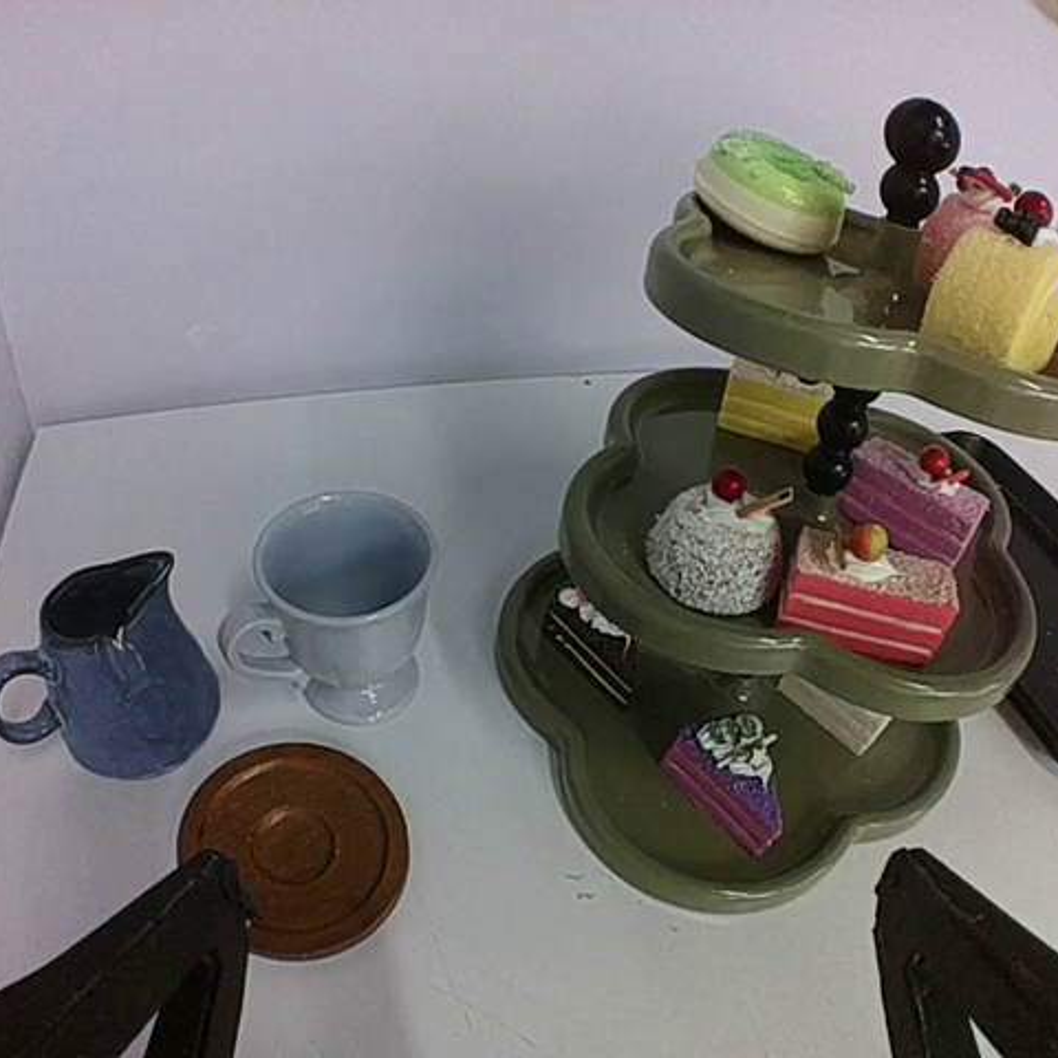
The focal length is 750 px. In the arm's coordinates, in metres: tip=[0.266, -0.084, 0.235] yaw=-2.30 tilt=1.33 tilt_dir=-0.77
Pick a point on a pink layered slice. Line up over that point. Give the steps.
Pink layered slice: pixel (869, 594)
Where the gripper would land: below the picture
Offset right in the picture: about 0.123 m
Offset up in the picture: about 0.143 m
Picture right, in the arm's axes = (cos(yaw), sin(yaw)) = (cos(-2.30), sin(-2.30)) = (-0.666, -0.746)
Picture up, in the arm's axes = (-sin(yaw), cos(yaw)) = (0.746, -0.666)
Move = offset right * picture right + offset up * picture up = 0.123 * (-0.666, -0.746) + 0.143 * (0.746, -0.666) = (0.025, -0.187) m
Target = tip + move = (0.266, -0.084) + (0.025, -0.187) = (0.291, -0.271) m
Length of the move = sqrt(0.025^2 + (-0.187)^2) = 0.189 m
Lined up already (within 0.02 m)? 0.189 >= 0.02, so no
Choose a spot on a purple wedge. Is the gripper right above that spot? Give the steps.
Purple wedge: pixel (724, 776)
Where the gripper would land: below the picture
Offset right in the picture: about 0.108 m
Offset up in the picture: about 0.145 m
Picture right, in the arm's axes = (cos(yaw), sin(yaw)) = (cos(-2.30), sin(-2.30)) = (-0.666, -0.746)
Picture up, in the arm's axes = (-sin(yaw), cos(yaw)) = (0.746, -0.666)
Move = offset right * picture right + offset up * picture up = 0.108 * (-0.666, -0.746) + 0.145 * (0.746, -0.666) = (0.036, -0.177) m
Target = tip + move = (0.266, -0.084) + (0.036, -0.177) = (0.302, -0.261) m
Length of the move = sqrt(0.036^2 + (-0.177)^2) = 0.181 m
Lined up (within 0.02 m)? 0.181 >= 0.02, so no
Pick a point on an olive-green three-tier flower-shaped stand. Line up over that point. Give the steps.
Olive-green three-tier flower-shaped stand: pixel (611, 805)
Where the gripper would land: below the picture
Offset right in the picture: about 0.057 m
Offset up in the picture: about 0.140 m
Picture right, in the arm's axes = (cos(yaw), sin(yaw)) = (cos(-2.30), sin(-2.30)) = (-0.666, -0.746)
Picture up, in the arm's axes = (-sin(yaw), cos(yaw)) = (0.746, -0.666)
Move = offset right * picture right + offset up * picture up = 0.057 * (-0.666, -0.746) + 0.140 * (0.746, -0.666) = (0.066, -0.136) m
Target = tip + move = (0.266, -0.084) + (0.066, -0.136) = (0.332, -0.220) m
Length of the move = sqrt(0.066^2 + (-0.136)^2) = 0.151 m
Lined up already (within 0.02 m)? 0.151 >= 0.02, so no
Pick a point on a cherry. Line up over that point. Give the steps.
Cherry: pixel (730, 483)
Where the gripper would land: below the picture
Offset right in the picture: about 0.074 m
Offset up in the picture: about 0.190 m
Picture right, in the arm's axes = (cos(yaw), sin(yaw)) = (cos(-2.30), sin(-2.30)) = (-0.666, -0.746)
Picture up, in the arm's axes = (-sin(yaw), cos(yaw)) = (0.746, -0.666)
Move = offset right * picture right + offset up * picture up = 0.074 * (-0.666, -0.746) + 0.190 * (0.746, -0.666) = (0.092, -0.182) m
Target = tip + move = (0.266, -0.084) + (0.092, -0.182) = (0.358, -0.266) m
Length of the move = sqrt(0.092^2 + (-0.182)^2) = 0.204 m
Lined up already (within 0.02 m)? 0.204 >= 0.02, so no
